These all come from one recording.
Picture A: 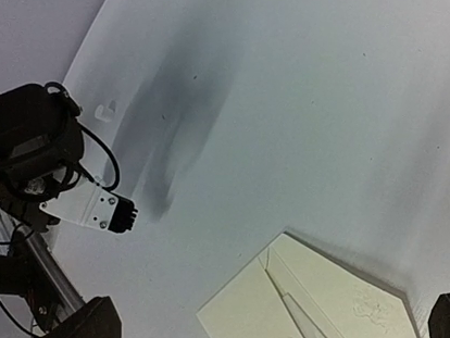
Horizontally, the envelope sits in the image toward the right.
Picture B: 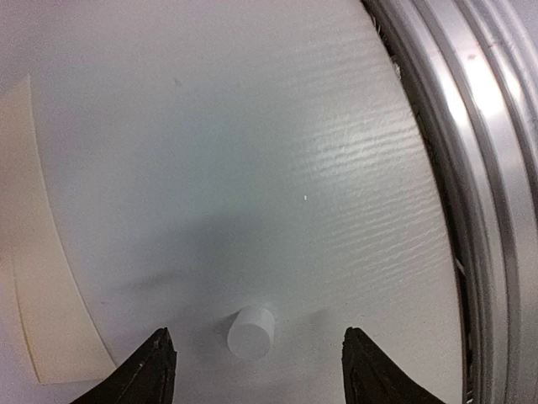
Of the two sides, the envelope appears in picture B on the left.
